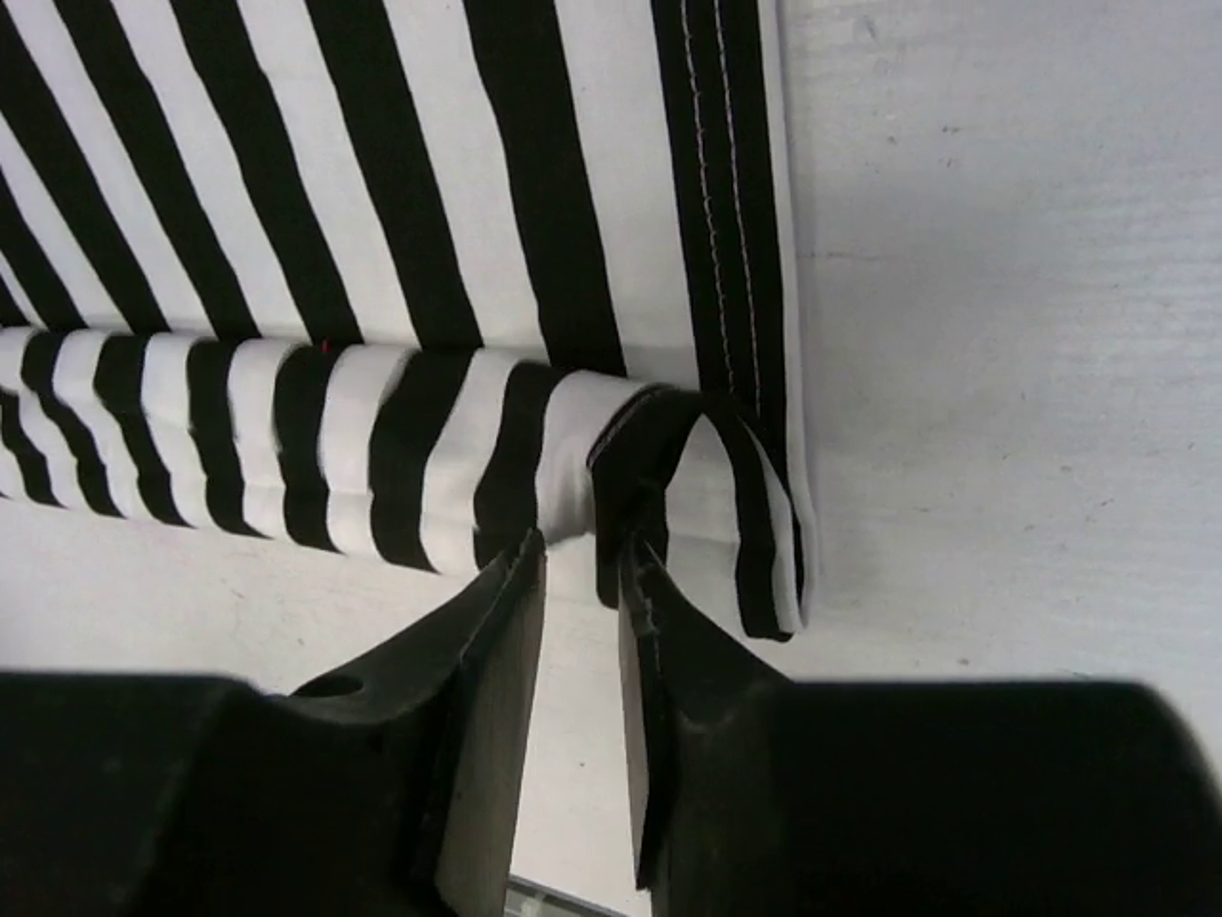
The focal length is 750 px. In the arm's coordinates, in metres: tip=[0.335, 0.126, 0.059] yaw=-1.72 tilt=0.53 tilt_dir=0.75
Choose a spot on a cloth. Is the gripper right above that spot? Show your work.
Cloth: at (440, 220)
Going straight down, the gripper lands at: (609, 515)
Gap right in the image ≈ -0.058 m
Gap up in the image ≈ 0.049 m
Image right, in the arm's axes = (cos(yaw), sin(yaw)) = (cos(-1.72), sin(-1.72)) = (-0.149, -0.989)
Image up, in the arm's axes = (-sin(yaw), cos(yaw)) = (0.989, -0.149)
Move = gap right × image right + gap up × image up = -0.058 × (-0.149, -0.989) + 0.049 × (0.989, -0.149) = (0.057, 0.050) m
Target = tip + move = (0.335, 0.126) + (0.057, 0.050) = (0.392, 0.176) m
Distance to move = √(0.057² + 0.050²) = 0.076 m
Lined up (within 0.02 m)? 0.076 ≥ 0.02, so no
